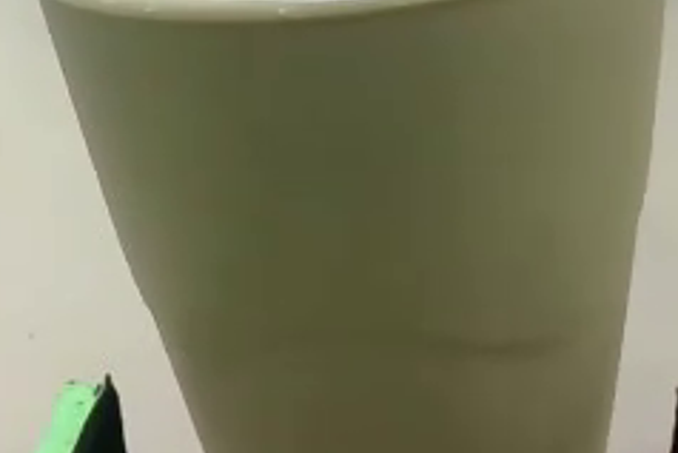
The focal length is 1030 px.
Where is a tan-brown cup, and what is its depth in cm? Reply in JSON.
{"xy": [360, 52], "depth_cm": 10.7}
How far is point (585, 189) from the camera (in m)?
0.126
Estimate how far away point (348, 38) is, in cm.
10.7
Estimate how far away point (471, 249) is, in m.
0.122
